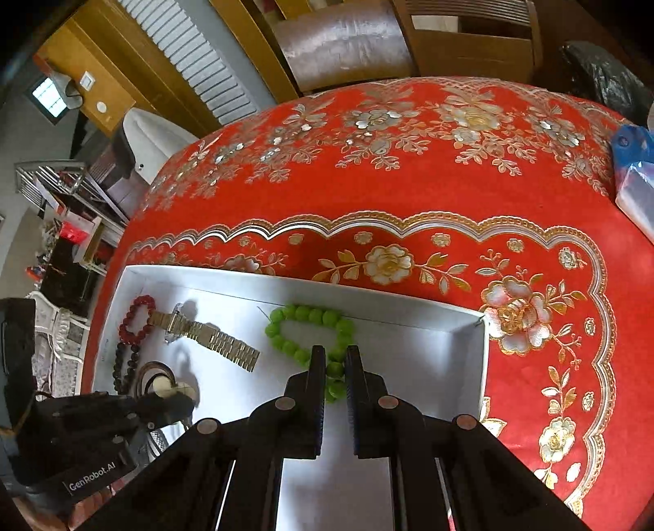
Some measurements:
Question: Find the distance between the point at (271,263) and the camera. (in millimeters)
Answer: 183 millimeters.

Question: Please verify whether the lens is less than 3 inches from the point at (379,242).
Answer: Nope.

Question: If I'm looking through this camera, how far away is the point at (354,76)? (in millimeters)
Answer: 520 millimeters.

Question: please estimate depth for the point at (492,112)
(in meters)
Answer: 0.172 meters.

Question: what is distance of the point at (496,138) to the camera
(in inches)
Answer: 6.2 inches.

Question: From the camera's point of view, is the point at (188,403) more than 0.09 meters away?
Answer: Yep.

